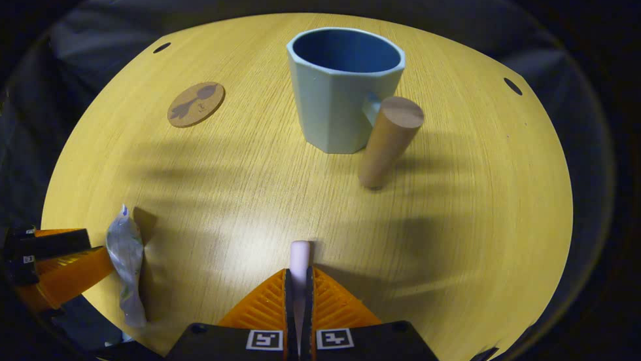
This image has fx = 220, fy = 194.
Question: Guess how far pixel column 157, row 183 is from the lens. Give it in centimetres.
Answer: 18.2 centimetres

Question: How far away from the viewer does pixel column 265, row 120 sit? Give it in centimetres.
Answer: 20.9 centimetres

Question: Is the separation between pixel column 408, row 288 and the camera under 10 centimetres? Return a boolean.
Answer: False

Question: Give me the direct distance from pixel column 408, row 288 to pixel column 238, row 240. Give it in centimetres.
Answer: 15.5 centimetres

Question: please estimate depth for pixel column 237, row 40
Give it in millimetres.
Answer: 280 millimetres

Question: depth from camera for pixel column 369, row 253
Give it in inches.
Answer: 6.3 inches

